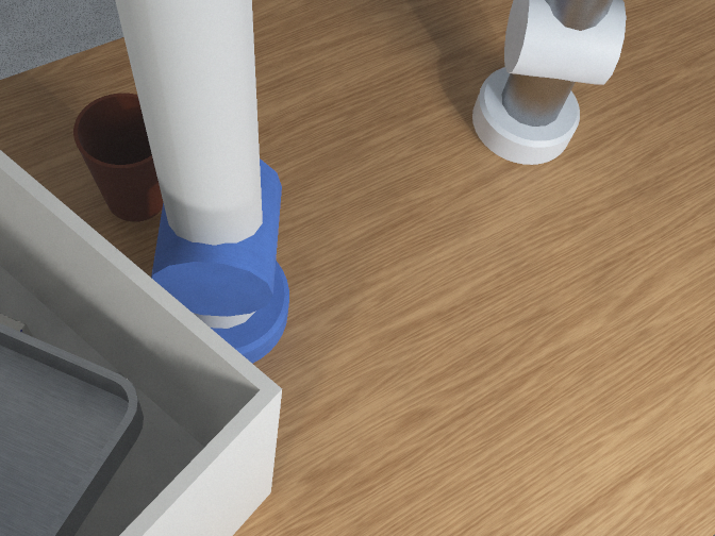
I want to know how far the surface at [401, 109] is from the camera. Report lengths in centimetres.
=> approximately 79.5 cm
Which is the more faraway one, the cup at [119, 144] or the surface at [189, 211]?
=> the cup at [119, 144]
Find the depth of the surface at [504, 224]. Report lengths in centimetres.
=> approximately 74.6 cm
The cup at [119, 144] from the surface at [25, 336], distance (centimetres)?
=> approximately 22.7 cm
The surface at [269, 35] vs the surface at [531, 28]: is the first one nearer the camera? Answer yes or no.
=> no
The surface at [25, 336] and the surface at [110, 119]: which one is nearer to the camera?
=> the surface at [25, 336]
